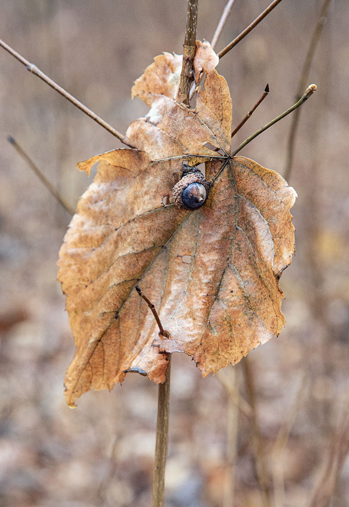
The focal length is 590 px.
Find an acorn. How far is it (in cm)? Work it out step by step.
Pixel: (190, 188)
Endpoints: (187, 209), (195, 166)
Apparent size = sqrt((195 - 187)^2 + (209 - 166)^2) = 44 px
Actual size: about 1.7 cm
Distance = focal length * actual size / apparent size = 590 * 1.7 / 44 = 22.8 cm
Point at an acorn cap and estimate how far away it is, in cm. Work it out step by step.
Pixel: (186, 183)
Endpoints: (174, 201), (202, 174)
Apparent size = sqrt((202 - 174)^2 + (201 - 174)^2) = 39 px
Actual size: about 1.5 cm
Distance = focal length * actual size / apparent size = 590 * 1.5 / 39 = 22.7 cm
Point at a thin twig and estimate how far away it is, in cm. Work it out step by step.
Pixel: (278, 118)
Endpoints: (231, 155), (316, 86)
Apparent size = sqrt((316 - 231)^2 + (155 - 86)^2) = 109 px
Actual size: about 3.6 cm
Distance = focal length * actual size / apparent size = 590 * 3.6 / 109 = 19.5 cm
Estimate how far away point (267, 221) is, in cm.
22.0
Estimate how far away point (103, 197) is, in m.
0.247
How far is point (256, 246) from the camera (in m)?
0.221
